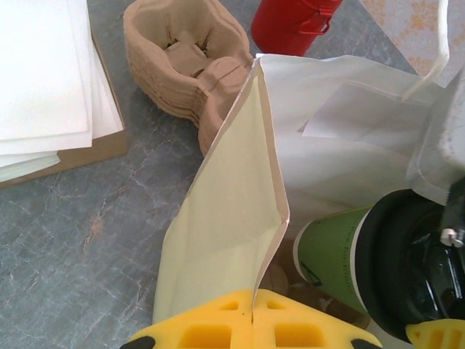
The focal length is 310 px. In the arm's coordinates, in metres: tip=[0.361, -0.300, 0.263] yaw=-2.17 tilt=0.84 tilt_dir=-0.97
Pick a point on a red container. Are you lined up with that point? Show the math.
Red container: pixel (291, 24)
Spot straight below the gripper: (166, 295)
Gap right in the image ≈ 0.123 m
Gap up in the image ≈ 0.320 m
Image right, in the arm's axes = (cos(yaw), sin(yaw)) = (cos(-2.17), sin(-2.17)) = (-0.564, -0.826)
Image up, in the arm's axes = (-sin(yaw), cos(yaw)) = (0.826, -0.564)
Move = gap right * image right + gap up * image up = 0.123 * (-0.564, -0.826) + 0.320 * (0.826, -0.564) = (0.195, -0.282) m
Target = tip + move = (0.361, -0.300) + (0.195, -0.282) = (0.556, -0.582) m
Distance to move = sqrt(0.195^2 + (-0.282)^2) = 0.343 m
Lined up (within 0.02 m)? 0.343 >= 0.02, so no
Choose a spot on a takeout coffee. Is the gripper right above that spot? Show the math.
Takeout coffee: pixel (334, 256)
Spot straight below the gripper: (166, 295)
Gap right in the image ≈ 0.088 m
Gap up in the image ≈ 0.024 m
Image right, in the arm's axes = (cos(yaw), sin(yaw)) = (cos(-2.17), sin(-2.17)) = (-0.564, -0.826)
Image up, in the arm's axes = (-sin(yaw), cos(yaw)) = (0.826, -0.564)
Move = gap right * image right + gap up * image up = 0.088 * (-0.564, -0.826) + 0.024 * (0.826, -0.564) = (-0.030, -0.086) m
Target = tip + move = (0.361, -0.300) + (-0.030, -0.086) = (0.331, -0.386) m
Distance to move = sqrt((-0.030)^2 + (-0.086)^2) = 0.091 m
Lined up (within 0.02 m)? 0.091 >= 0.02, so no
